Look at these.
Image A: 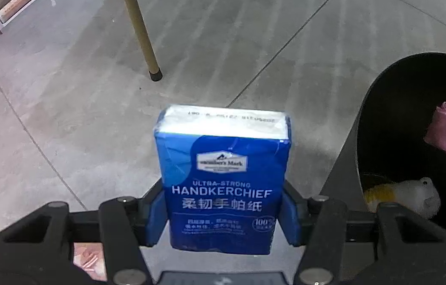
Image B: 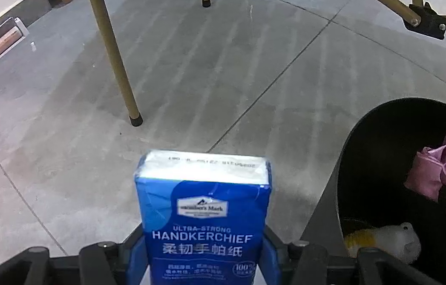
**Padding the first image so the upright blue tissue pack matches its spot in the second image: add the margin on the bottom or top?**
top

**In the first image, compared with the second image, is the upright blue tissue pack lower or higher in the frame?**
higher

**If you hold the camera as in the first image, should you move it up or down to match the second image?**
up

